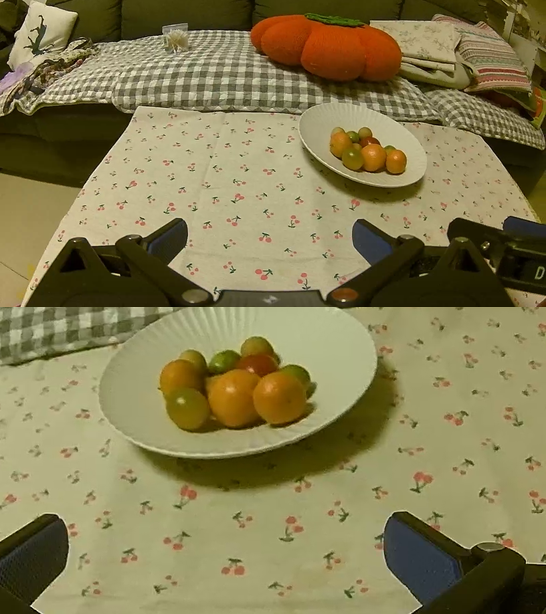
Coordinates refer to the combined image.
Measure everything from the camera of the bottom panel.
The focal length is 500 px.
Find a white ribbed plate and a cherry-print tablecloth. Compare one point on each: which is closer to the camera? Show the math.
White ribbed plate: at (333, 350), depth ≈ 38.8 cm
Cherry-print tablecloth: at (528, 444), depth ≈ 29.1 cm
Depths: 29.1 < 38.8
Closer: cherry-print tablecloth
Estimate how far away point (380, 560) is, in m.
0.26
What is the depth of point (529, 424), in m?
0.30
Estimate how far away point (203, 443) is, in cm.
32.8
